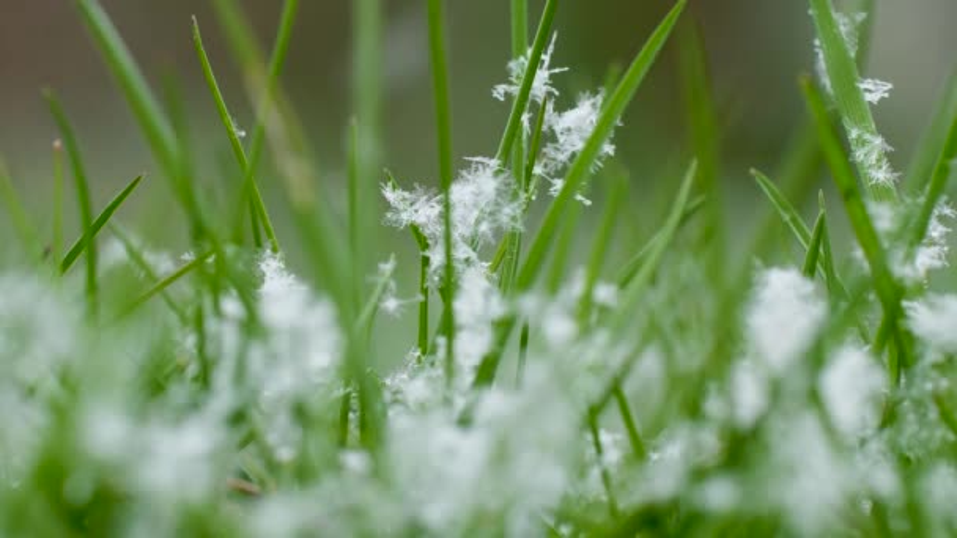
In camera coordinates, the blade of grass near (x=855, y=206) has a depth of 0.173 meters.
